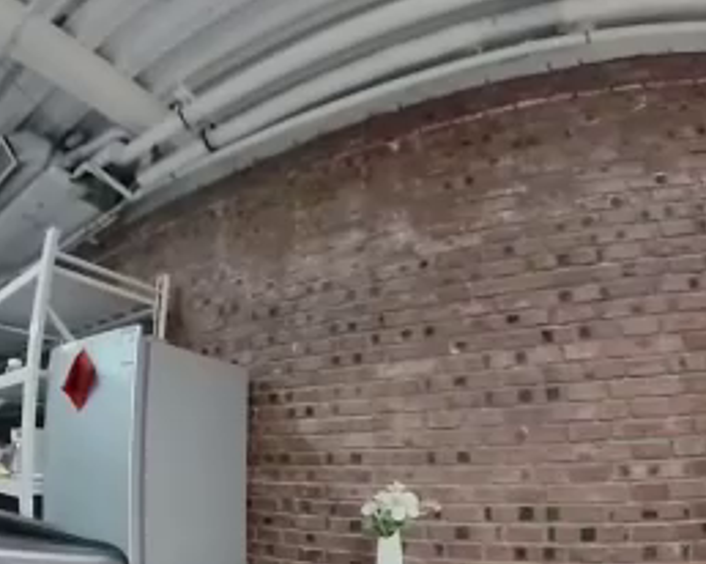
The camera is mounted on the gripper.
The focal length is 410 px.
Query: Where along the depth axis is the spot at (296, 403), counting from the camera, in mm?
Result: The spot at (296, 403) sits about 1431 millimetres away.
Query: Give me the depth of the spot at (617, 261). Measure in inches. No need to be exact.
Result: Close to 46 inches.
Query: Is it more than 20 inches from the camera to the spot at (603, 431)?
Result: yes
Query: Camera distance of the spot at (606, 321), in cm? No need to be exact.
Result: Its depth is about 112 centimetres.
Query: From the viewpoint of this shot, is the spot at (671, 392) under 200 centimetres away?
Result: yes
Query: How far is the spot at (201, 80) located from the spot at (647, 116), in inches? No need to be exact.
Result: Roughly 74 inches in a straight line.
